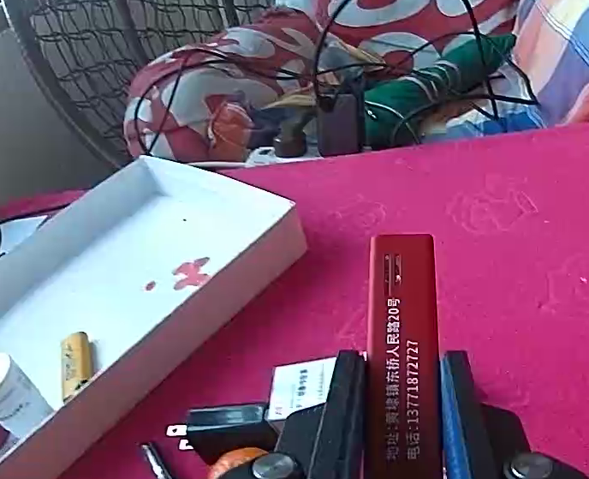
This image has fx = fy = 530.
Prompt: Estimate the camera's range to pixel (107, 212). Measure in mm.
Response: roughly 519 millimeters

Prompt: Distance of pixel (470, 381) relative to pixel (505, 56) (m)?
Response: roughly 0.630 meters

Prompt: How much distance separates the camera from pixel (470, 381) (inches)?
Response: roughly 4.0 inches

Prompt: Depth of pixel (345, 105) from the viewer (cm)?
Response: roughly 48.2 centimeters

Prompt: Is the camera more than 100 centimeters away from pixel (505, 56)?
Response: no

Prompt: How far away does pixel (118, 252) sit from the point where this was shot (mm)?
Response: roughly 471 millimeters

